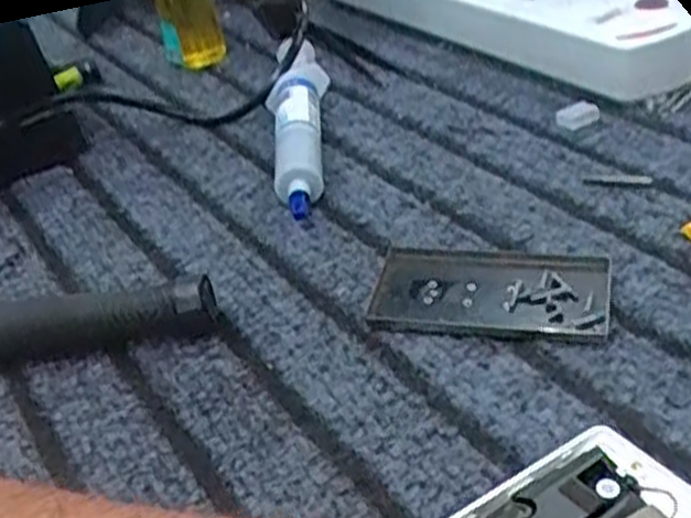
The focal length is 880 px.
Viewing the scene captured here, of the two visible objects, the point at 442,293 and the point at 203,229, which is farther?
the point at 203,229

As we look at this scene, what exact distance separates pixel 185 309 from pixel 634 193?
18.0 cm

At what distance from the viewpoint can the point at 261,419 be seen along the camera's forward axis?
0.279m

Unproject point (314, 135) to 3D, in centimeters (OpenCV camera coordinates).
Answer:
(-1.4, -5.6, 39.5)

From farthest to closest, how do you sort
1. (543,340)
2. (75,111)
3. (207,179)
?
(75,111)
(207,179)
(543,340)

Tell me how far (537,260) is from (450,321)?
4.3 cm

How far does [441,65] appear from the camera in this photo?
475mm

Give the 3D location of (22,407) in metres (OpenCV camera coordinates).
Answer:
(-0.112, 0.051, 0.302)

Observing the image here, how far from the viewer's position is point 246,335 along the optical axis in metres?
0.311

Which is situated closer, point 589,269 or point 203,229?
point 589,269

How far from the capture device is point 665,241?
322 mm

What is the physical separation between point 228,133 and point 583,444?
273 mm

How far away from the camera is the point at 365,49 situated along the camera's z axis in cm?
50.6

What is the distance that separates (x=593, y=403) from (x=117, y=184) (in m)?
0.251

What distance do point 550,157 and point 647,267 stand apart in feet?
0.283

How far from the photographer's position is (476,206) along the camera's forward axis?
1.179 feet

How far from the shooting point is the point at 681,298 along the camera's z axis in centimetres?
29.6

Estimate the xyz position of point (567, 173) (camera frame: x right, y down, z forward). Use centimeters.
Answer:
(9.2, -3.5, 36.8)

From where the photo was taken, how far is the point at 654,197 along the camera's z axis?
34.5cm

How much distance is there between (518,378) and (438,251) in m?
0.071

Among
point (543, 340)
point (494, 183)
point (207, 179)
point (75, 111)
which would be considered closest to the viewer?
point (543, 340)

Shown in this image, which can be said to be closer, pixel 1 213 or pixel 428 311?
pixel 428 311

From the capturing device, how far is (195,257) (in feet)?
1.186
